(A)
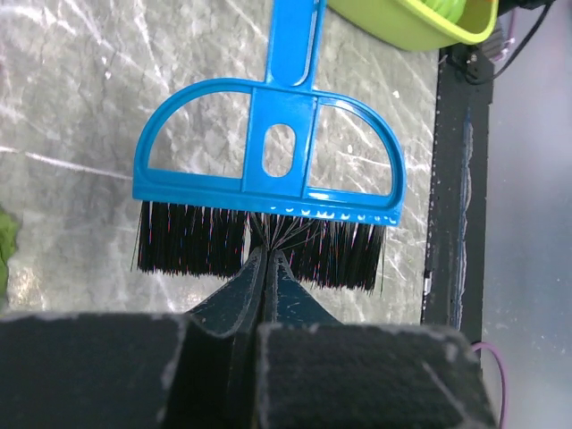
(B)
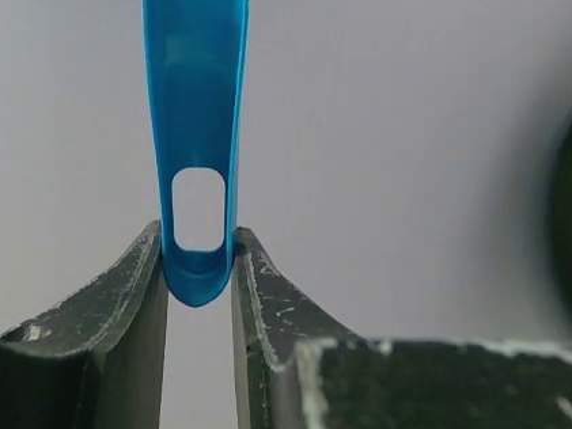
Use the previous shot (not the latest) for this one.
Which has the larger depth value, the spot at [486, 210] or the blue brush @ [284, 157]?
The spot at [486, 210].

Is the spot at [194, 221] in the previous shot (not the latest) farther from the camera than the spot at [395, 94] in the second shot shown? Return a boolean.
False

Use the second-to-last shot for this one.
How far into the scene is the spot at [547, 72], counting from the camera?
Roughly 634 millimetres.

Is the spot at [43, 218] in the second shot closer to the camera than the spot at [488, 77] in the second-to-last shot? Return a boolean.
True

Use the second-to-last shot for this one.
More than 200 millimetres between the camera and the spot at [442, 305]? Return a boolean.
True

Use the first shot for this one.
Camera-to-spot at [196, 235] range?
Roughly 141 millimetres.

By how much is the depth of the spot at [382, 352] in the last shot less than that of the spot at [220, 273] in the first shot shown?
112 millimetres.

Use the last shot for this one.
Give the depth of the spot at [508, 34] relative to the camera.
Roughly 331 millimetres.

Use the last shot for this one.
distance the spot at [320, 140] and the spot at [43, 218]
Roughly 165 millimetres.

